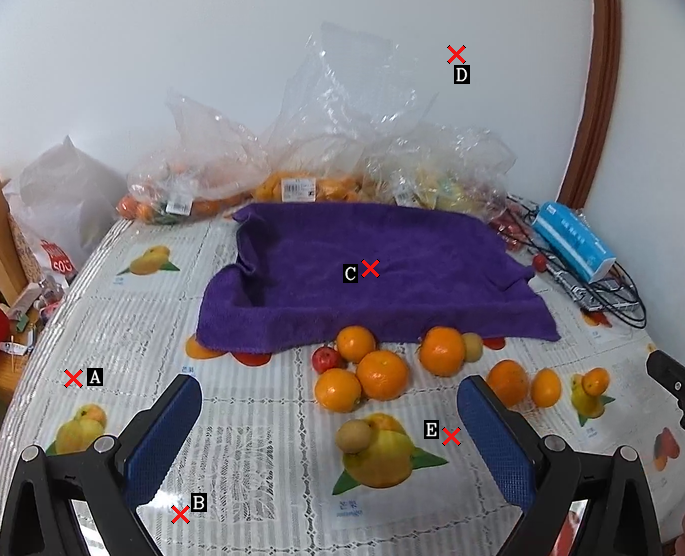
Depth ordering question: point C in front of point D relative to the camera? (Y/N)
Y.
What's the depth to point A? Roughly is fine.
19 centimetres.
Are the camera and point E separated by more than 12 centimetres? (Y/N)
Y.
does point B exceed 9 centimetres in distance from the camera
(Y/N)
Y.
